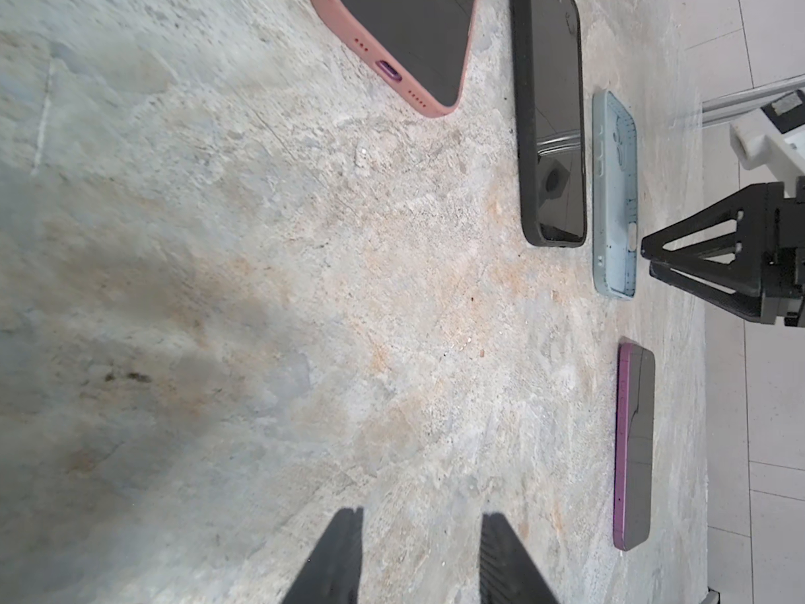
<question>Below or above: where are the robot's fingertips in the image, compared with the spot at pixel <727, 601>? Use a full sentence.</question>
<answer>In the image, the robot's fingertips are above the spot at pixel <727, 601>.</answer>
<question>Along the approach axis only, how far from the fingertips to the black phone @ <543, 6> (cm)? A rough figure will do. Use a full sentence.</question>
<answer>Moving straight along its axis, the tool tip reaches the level of the black phone @ <543, 6> after 23cm.</answer>
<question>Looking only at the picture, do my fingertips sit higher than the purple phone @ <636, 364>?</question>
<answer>No.</answer>
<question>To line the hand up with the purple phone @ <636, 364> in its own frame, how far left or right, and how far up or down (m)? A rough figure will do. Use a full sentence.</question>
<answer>Aligning the claw with the purple phone @ <636, 364> in gripper coordinates takes 0.18m right and 0.14m down.</answer>
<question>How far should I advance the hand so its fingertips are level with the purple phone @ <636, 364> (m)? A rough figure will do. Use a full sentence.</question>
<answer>The fingertips would come level with the purple phone @ <636, 364> after a forward move of 0.23m.</answer>
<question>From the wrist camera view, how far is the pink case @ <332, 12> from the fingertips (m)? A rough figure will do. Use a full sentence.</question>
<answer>The pink case @ <332, 12> lies roughly 0.14m from the fingertips.</answer>
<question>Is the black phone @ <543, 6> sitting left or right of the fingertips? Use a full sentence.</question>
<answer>Relative to my fingers, the black phone @ <543, 6> is on my right.</answer>
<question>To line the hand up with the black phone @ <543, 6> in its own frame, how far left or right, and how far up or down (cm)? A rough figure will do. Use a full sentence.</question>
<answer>The sideways and vertical offset from the gripper's axis to the black phone @ <543, 6> is 7cm right and 10cm up.</answer>
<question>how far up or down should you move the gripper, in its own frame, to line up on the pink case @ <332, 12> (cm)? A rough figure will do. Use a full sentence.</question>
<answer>For the arm to point straight at the pink case @ <332, 12>, its up/down shift in the gripper's own frame is 9cm up.</answer>
